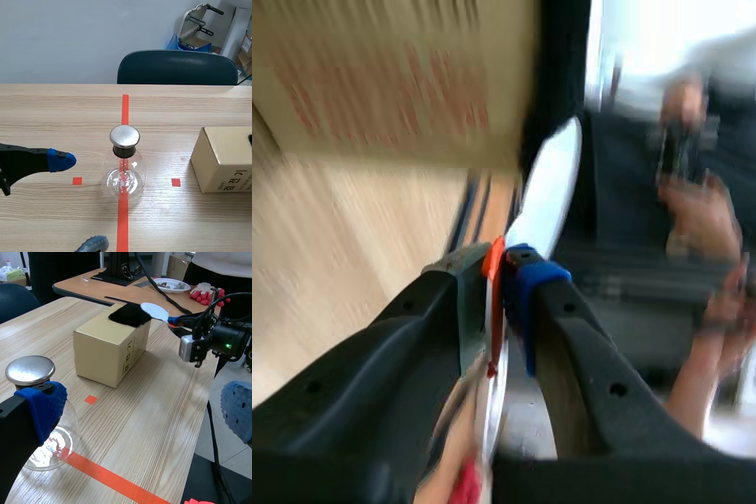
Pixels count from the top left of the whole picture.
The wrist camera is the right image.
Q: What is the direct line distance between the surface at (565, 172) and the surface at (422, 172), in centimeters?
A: That's roughly 5.4 cm.
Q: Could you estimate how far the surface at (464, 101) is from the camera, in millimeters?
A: The depth is 126 mm.
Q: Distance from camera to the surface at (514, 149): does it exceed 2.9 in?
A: Yes
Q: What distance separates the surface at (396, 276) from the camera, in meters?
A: It's about 0.284 m away.
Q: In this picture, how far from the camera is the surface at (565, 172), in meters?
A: Depth: 0.158 m.
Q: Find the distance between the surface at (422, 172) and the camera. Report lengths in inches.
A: The depth is 6.1 in.
